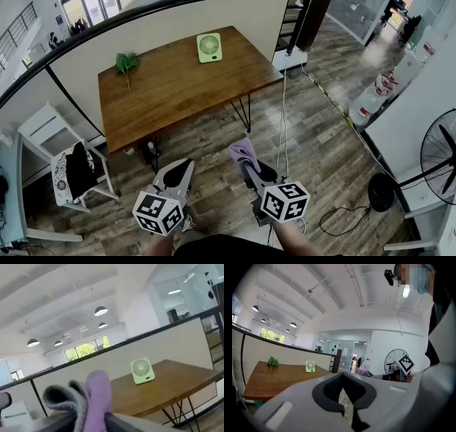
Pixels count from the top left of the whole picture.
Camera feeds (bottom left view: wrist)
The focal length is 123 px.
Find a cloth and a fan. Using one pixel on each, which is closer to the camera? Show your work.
Cloth: at (90, 420), depth: about 9.3 cm
Fan: at (141, 372), depth: about 77.4 cm
Depths: 9.3 < 77.4
Closer: cloth
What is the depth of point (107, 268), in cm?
405.0
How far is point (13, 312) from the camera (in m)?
4.255
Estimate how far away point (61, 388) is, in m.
0.110
